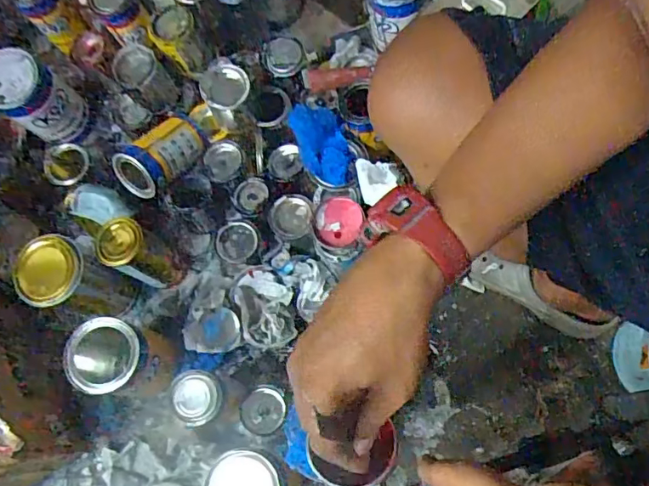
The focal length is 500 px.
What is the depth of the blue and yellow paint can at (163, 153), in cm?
78.1
